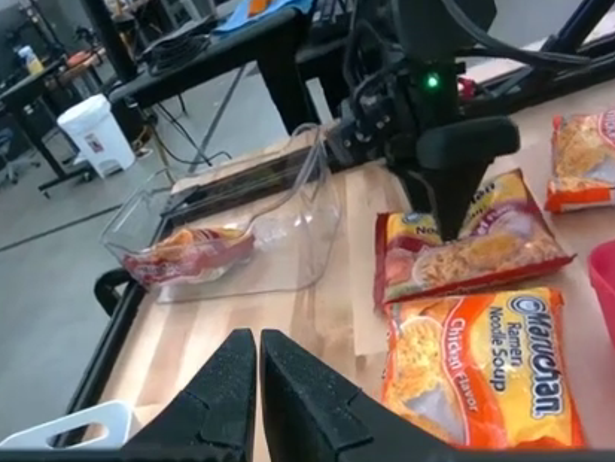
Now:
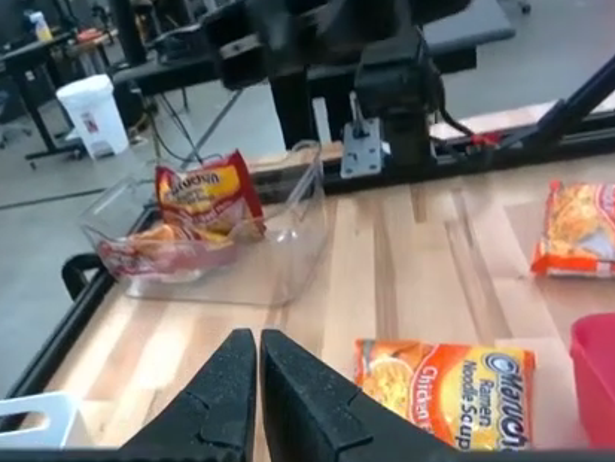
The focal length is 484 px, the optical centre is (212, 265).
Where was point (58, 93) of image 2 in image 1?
[59, 120]
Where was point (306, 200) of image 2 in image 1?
[313, 181]
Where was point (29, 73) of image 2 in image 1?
[27, 107]
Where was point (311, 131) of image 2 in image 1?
[310, 113]
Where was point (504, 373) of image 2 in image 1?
[530, 313]
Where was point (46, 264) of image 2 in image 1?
[78, 287]
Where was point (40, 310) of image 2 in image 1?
[80, 332]
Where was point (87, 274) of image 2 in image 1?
[118, 290]
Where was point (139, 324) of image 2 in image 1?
[174, 327]
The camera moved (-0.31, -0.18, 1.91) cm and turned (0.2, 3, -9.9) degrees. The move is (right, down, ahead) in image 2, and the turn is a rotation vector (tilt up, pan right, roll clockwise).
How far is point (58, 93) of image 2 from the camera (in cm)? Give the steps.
In image 1: (59, 120)
Lens distortion: small
Without the rotation = (59, 120) rotated by (-0.2, -3, 9.9) degrees = (59, 93)
Parallax in x = 59 - 58 = 1 px, too small to triangulate
Depth: about 402.8 cm
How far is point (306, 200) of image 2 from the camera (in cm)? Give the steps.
In image 1: (313, 181)
Lens distortion: small
Without the rotation = (313, 181) rotated by (-0.2, -3, 9.9) degrees = (299, 200)
Parallax in x = 299 - 306 = -7 px, too small to triangulate
Depth: about 47.5 cm
